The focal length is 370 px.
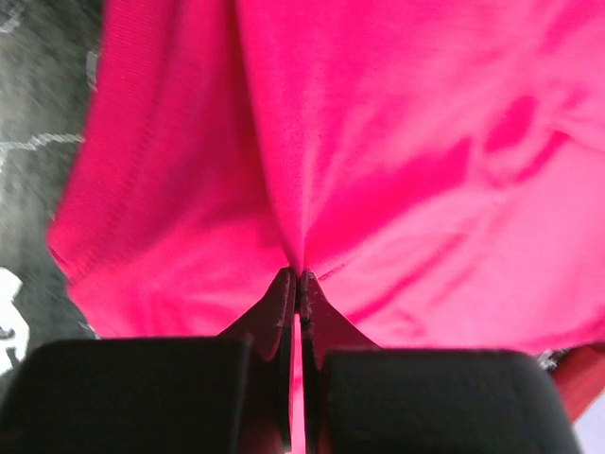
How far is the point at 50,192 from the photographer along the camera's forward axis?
12.5 centimetres

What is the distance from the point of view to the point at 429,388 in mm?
32

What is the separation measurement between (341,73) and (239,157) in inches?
2.13

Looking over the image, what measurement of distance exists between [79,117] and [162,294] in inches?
3.15

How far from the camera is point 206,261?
164 mm

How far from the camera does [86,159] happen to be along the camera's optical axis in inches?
4.86

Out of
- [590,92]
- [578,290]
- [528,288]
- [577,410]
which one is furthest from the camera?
[577,410]

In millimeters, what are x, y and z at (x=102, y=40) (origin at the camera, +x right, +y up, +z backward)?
(-61, 58, -110)

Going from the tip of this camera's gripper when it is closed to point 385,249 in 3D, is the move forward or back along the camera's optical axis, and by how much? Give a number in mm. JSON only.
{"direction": "forward", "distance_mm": 64}

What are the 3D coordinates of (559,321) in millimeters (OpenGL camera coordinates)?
(282, -100, -403)

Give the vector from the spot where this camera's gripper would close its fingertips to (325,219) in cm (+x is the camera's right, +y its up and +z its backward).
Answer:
(1.3, 2.4, -3.2)

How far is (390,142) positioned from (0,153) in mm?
152

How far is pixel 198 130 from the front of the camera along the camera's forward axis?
0.445 feet

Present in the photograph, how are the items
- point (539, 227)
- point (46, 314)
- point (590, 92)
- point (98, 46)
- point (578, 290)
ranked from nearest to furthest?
point (98, 46)
point (46, 314)
point (590, 92)
point (539, 227)
point (578, 290)

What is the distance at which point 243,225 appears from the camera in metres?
0.163

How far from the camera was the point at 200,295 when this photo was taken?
6.90 inches

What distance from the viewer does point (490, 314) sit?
325 mm

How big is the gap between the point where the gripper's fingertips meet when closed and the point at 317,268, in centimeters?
4.2

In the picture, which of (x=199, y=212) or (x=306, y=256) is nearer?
(x=199, y=212)

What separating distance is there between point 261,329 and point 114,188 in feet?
0.272

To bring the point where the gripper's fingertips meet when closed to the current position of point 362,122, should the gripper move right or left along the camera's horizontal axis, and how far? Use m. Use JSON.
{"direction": "right", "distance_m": 0.028}

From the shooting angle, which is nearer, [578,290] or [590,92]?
[590,92]

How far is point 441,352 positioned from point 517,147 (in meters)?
0.221

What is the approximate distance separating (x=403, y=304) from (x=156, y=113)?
19.4cm

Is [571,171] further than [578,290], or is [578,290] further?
[578,290]

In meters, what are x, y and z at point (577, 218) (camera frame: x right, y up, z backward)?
(0.224, 0.010, -0.299)

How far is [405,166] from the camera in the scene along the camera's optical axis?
0.188m
